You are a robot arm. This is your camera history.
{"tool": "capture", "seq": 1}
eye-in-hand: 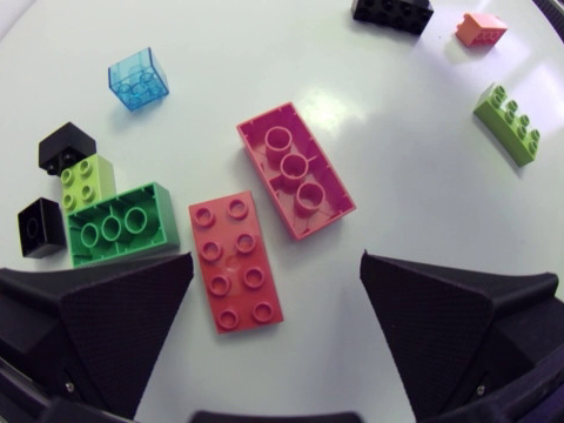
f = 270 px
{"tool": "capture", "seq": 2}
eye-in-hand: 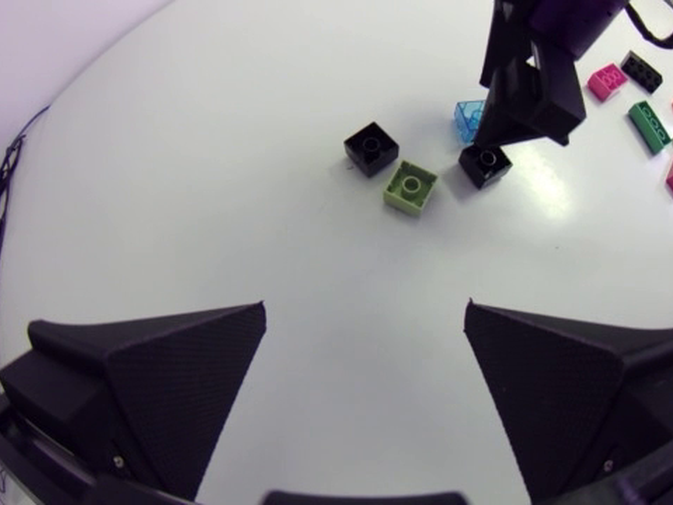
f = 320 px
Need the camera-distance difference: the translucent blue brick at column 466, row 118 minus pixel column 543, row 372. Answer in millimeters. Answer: 172mm
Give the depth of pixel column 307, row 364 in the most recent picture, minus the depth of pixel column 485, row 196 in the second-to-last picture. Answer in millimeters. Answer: 84mm
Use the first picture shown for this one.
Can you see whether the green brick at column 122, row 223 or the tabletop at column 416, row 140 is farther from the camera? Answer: the tabletop
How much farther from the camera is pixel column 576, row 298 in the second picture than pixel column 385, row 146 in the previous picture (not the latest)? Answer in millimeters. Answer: 58mm
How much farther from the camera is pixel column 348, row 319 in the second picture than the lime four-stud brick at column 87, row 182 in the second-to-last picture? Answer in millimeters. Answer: 110mm
